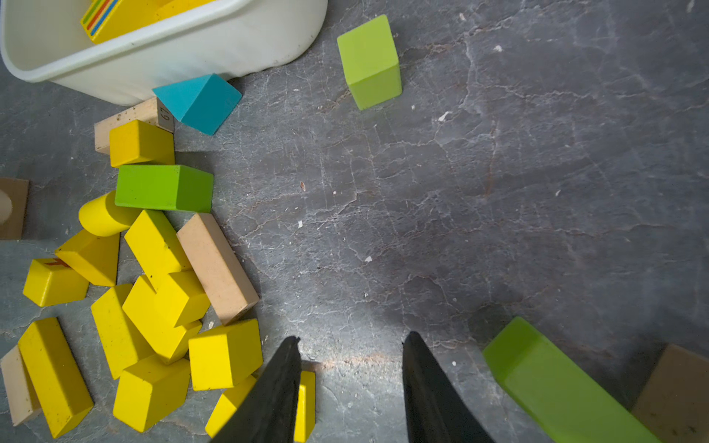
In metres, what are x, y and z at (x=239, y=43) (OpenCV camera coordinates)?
(-0.066, -0.097, 0.151)

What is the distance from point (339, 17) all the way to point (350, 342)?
210 mm

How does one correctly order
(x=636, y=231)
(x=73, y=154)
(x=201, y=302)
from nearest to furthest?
(x=636, y=231), (x=201, y=302), (x=73, y=154)

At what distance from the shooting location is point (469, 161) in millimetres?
149

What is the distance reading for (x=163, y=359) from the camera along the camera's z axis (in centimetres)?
17.8

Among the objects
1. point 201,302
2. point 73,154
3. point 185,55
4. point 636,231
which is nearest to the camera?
point 636,231

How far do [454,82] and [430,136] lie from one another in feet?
0.11

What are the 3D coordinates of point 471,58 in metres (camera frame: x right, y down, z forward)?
(0.076, -0.090, 0.153)

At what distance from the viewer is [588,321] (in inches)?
5.01

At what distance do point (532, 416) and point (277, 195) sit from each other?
17.8cm

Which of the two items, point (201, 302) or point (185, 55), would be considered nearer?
point (185, 55)

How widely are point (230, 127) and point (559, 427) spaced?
253mm

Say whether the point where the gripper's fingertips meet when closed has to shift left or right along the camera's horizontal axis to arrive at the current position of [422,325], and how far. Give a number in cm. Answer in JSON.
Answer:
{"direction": "right", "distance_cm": 4.3}

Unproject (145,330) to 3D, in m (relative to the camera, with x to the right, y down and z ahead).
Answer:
(-0.152, 0.081, 0.185)

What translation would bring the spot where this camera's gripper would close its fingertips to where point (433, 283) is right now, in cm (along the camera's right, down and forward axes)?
(5.0, -1.2, 5.3)

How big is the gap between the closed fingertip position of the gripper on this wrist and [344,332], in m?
0.07

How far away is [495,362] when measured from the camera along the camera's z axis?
12.1cm

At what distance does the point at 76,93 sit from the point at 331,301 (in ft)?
1.10

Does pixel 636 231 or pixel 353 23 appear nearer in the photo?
pixel 636 231

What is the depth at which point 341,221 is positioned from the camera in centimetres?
16.7

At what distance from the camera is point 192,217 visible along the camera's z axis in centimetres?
18.3

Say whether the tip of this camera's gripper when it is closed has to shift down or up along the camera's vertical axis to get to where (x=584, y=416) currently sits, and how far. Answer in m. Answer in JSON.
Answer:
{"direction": "down", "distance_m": 0.026}

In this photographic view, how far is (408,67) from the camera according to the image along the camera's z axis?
0.16 meters

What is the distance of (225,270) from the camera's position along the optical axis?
0.17m

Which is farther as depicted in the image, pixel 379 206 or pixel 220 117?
pixel 220 117

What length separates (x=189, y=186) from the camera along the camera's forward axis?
0.585ft
